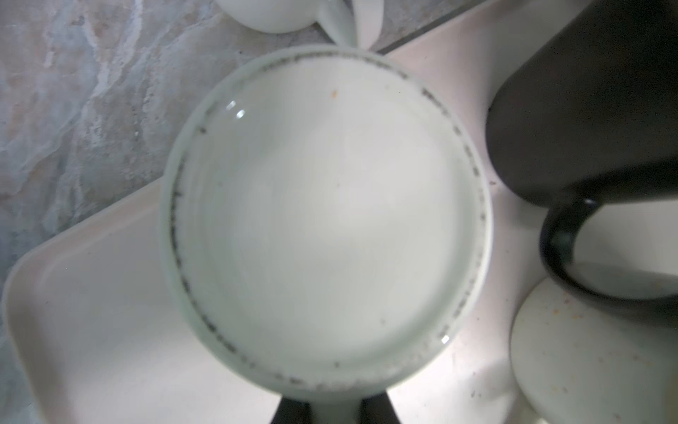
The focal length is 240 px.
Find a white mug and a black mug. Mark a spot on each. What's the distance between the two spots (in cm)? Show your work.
White mug: at (337, 121), depth ≈ 5.6 cm
Black mug: at (582, 127), depth ≈ 8.6 cm
Offset in the image plane ≈ 8.9 cm
Depth offset = 8.6 − 5.6 = 3.0 cm
Distance = √(offset in the image plane² + depth offset²) = √(8.9² + 3.0²) = 9.4 cm
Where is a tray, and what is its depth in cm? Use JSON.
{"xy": [114, 359], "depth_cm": 14.5}
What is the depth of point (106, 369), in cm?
14.5
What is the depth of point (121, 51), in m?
0.15
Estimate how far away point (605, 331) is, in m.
0.09
